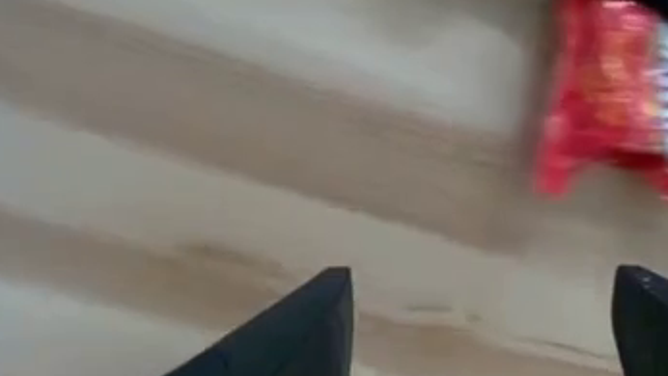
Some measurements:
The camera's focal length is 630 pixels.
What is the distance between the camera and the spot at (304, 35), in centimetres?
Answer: The distance from the camera to the spot at (304, 35) is 19.8 cm.
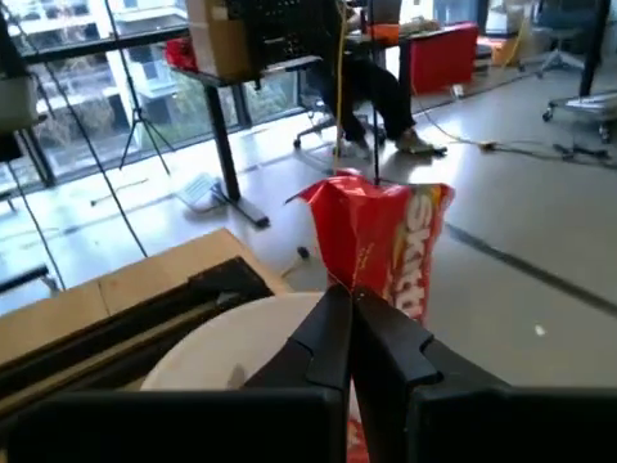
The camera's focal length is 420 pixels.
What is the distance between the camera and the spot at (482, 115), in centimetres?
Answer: The distance from the camera to the spot at (482, 115) is 336.7 cm.
